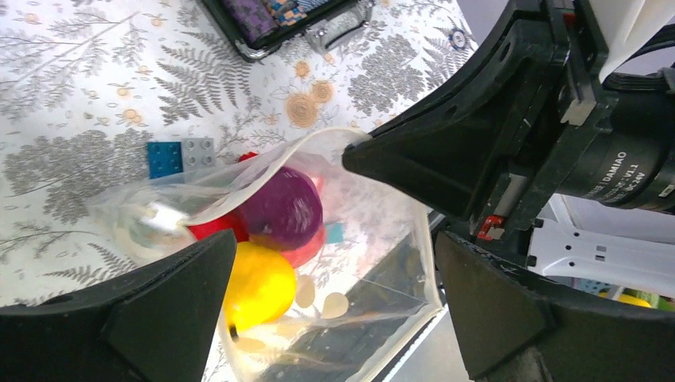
<question>Is the onion at (282,209) located more distant from the camera compared to the surface at (360,162)? Return JSON.</question>
<answer>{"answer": true}</answer>
<question>If I'm looking through this camera, how far away is the surface at (37,48) (millimeters)? No need to be exact. Return JSON.</question>
<answer>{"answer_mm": 326}</answer>
<question>Is the surface at (533,229) farther from the camera than the surface at (632,96), or is it the other way around? Return JSON.</question>
<answer>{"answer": "surface at (533,229)"}</answer>
<question>Give the depth of the surface at (517,203) relative to the camera. Report lengths in millimeters. No need to be exact. Return JSON.</question>
<answer>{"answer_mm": 154}</answer>
<question>Looking at this photo, what's the depth of the surface at (116,243) (millimeters)? No need to be exact. Return JSON.</question>
<answer>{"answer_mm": 342}</answer>
<question>i need the depth for the surface at (87,128)
Report lengths in millimeters. No need to be exact. Return JSON.</question>
<answer>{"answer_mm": 340}</answer>
